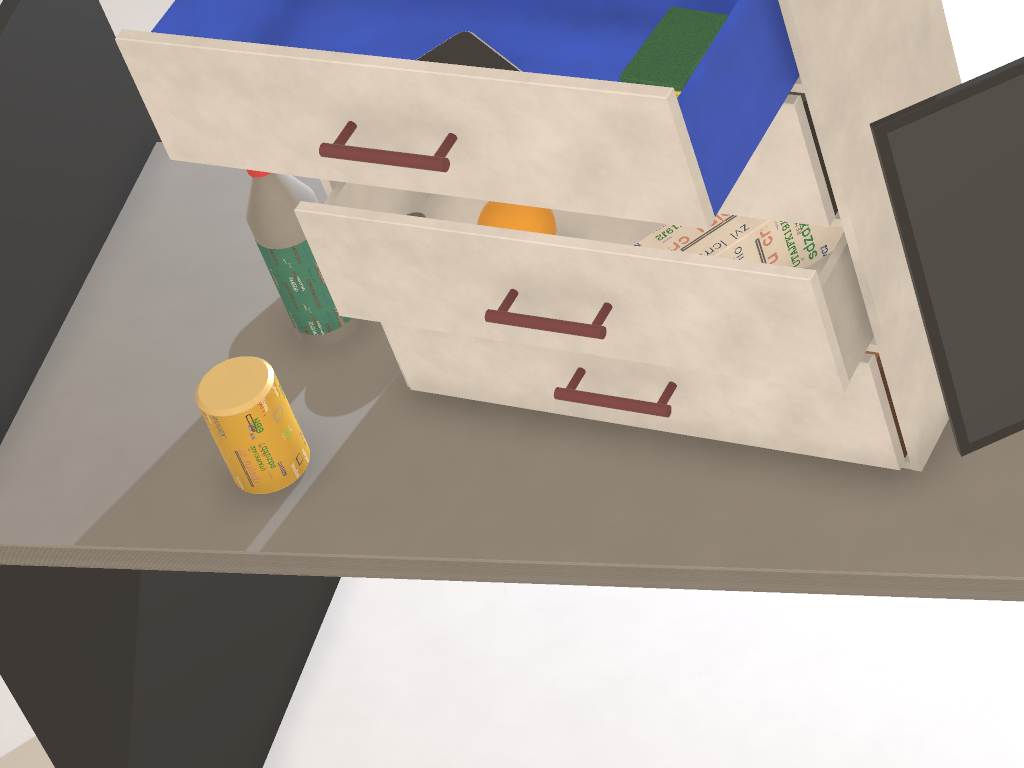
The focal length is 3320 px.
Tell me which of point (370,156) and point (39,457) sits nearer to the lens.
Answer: point (370,156)
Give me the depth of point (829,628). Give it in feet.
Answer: around 11.7ft
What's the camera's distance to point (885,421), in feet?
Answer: around 9.0ft
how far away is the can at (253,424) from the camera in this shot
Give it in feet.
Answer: around 9.6ft
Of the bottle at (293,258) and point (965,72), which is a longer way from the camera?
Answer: point (965,72)
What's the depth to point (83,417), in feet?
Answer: around 10.3ft
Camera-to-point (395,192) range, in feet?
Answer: around 9.6ft
